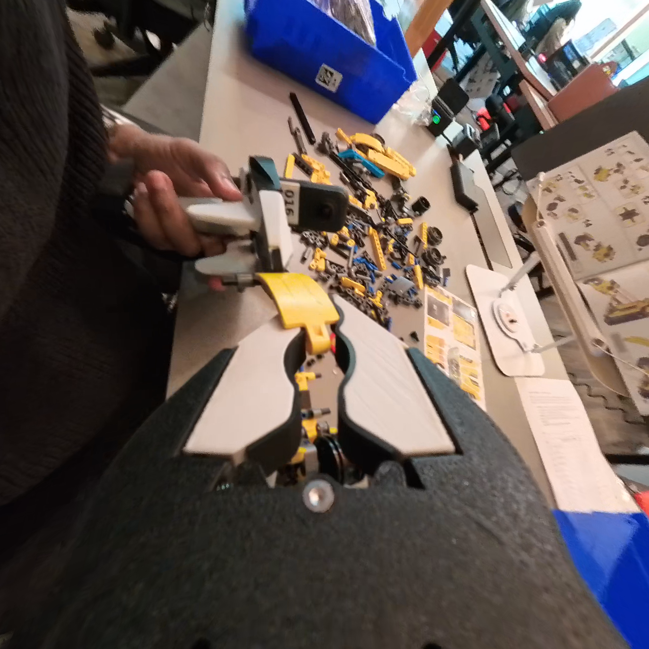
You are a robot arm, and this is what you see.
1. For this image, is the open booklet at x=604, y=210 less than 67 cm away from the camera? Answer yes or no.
yes
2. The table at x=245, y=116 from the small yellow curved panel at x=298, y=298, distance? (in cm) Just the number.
40.3
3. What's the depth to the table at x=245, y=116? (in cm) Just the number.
38.7
